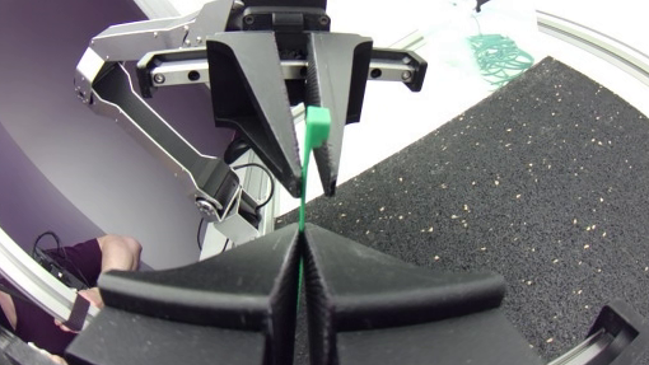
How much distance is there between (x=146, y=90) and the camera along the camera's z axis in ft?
0.423

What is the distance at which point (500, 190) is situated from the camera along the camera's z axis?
0.987 ft

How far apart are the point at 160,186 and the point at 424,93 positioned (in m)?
1.564

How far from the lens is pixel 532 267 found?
22.3cm

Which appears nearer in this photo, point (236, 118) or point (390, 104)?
point (236, 118)

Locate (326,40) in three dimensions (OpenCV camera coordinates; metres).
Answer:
(0.002, -0.067, 0.125)

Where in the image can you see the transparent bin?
[470,28]

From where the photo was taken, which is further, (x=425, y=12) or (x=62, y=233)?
(x=62, y=233)

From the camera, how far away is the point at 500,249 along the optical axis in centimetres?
25.8

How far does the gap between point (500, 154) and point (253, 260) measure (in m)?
0.367

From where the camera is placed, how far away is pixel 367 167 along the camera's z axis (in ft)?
1.625

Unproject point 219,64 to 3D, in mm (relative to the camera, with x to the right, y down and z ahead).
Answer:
(-48, -54, 118)

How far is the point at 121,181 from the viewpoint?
4.207 ft

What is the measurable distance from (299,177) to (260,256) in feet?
0.095

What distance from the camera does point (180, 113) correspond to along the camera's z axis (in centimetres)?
204.7

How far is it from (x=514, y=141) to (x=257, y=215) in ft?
1.379

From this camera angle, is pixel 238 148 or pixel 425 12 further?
pixel 238 148

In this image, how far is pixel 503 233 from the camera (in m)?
0.268
